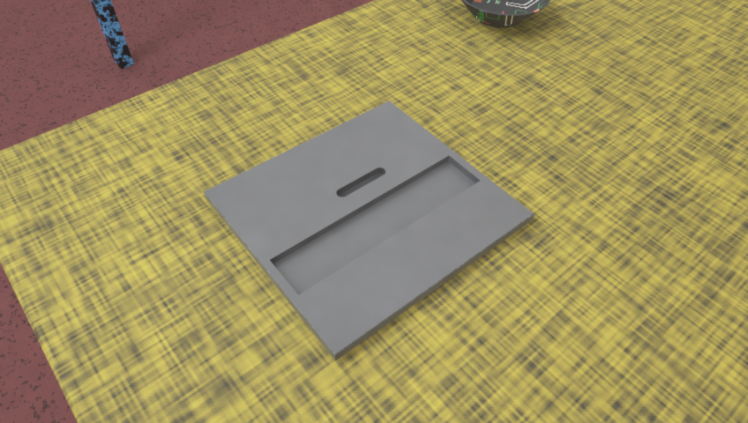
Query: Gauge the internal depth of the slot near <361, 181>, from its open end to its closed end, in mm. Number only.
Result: 6
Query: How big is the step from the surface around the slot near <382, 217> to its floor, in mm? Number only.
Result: 6
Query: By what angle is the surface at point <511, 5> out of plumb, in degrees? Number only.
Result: 90
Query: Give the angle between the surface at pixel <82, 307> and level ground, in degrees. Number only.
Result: 0
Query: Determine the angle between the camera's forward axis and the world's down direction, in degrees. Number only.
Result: 41
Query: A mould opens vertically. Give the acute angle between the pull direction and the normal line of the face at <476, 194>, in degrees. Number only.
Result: 0
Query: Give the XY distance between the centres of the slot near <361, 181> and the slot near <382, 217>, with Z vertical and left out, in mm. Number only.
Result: 39
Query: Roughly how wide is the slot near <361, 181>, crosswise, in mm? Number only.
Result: 9
